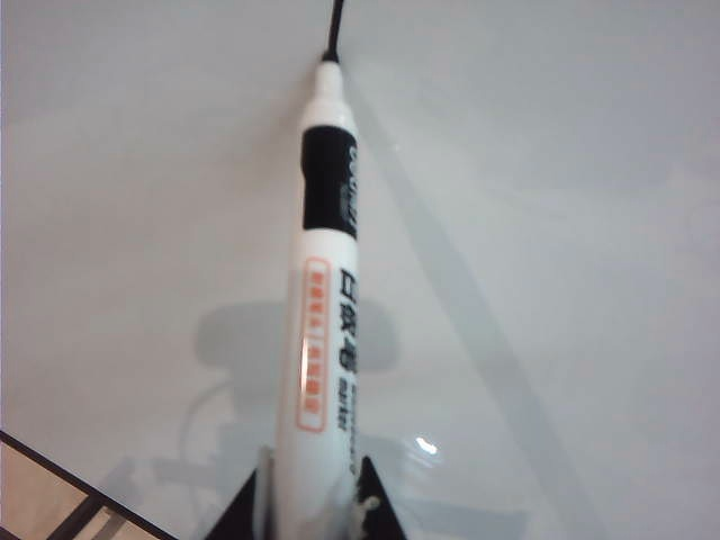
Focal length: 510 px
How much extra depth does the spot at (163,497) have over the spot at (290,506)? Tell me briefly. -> 11.9 inches behind.
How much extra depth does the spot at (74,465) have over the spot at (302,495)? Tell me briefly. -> 13.5 inches behind.
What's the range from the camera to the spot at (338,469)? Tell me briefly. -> 3.6 inches or so.
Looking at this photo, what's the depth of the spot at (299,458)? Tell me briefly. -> 3.5 inches.
